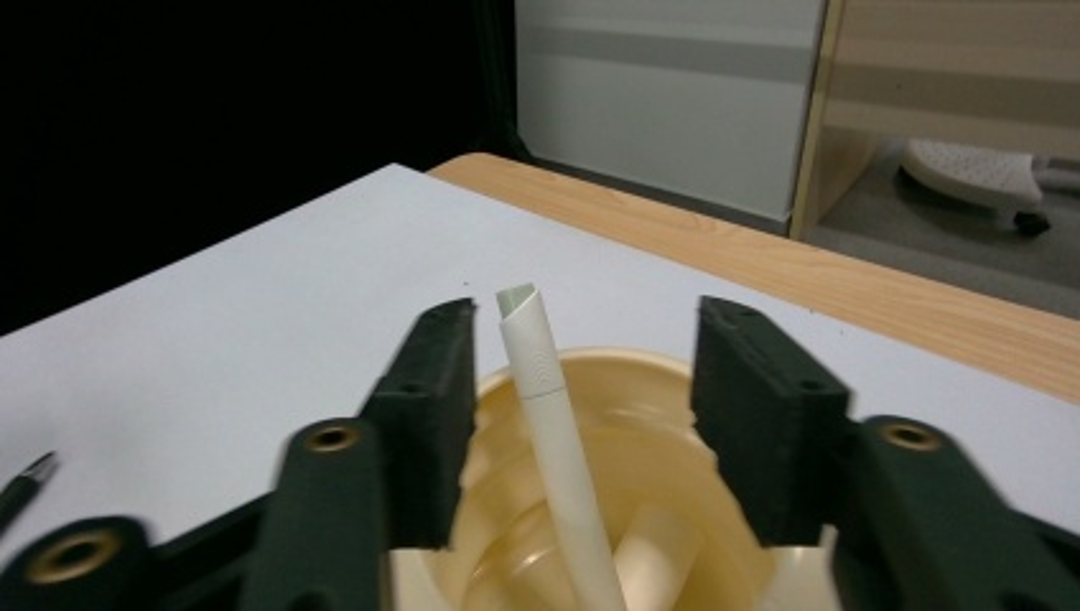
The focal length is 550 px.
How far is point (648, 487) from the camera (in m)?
0.17
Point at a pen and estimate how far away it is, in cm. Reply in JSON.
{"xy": [29, 490], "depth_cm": 25.7}
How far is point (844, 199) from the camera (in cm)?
159.2
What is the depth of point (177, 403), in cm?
30.2
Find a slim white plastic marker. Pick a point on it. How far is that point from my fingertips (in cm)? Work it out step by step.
Where the fingertips would meet: at (582, 347), depth: about 11.2 cm
Slim white plastic marker: at (525, 329), depth: about 13.5 cm
Ahead = object depth - fingertip depth = 13.5 - 11.2 = 2.3 cm
Right of the fingertips: about -1.2 cm
Down from the fingertips: about -0.3 cm
Distance = sqrt(ahead^2 + right^2 + down^2) = sqrt(2.3^2 + (-1.2)^2 + (-0.3)^2) = 2.6 cm
